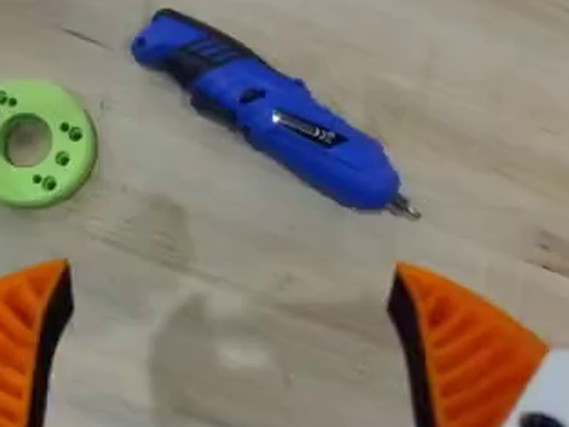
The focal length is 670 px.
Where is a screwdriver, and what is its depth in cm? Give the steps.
Location: (266, 109)
Edges: (144, 25), (410, 204)
Span in the image = sqrt((410 - 144)**2 + (204 - 25)**2) = 321 px
True span ~ 22.0 cm
Distance from the camera = focal length * true span / span in the image = 670 * 22.0 / 321 = 45.9 cm
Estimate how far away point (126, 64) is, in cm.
47.5
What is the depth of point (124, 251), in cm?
46.1
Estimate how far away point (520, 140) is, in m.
0.474
